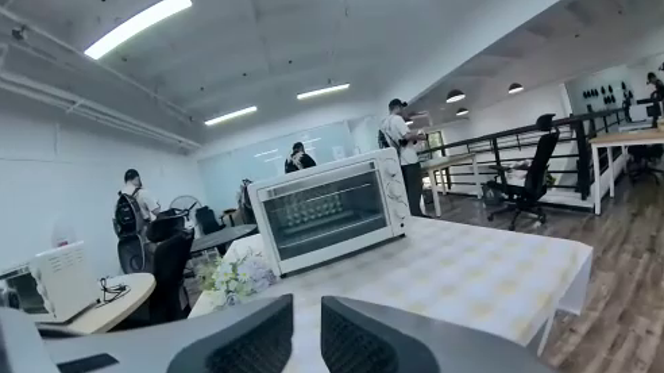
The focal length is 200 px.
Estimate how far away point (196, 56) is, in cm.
322.8
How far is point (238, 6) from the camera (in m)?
2.412
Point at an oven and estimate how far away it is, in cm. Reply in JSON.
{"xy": [327, 210], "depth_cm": 58.6}
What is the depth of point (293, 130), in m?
5.425
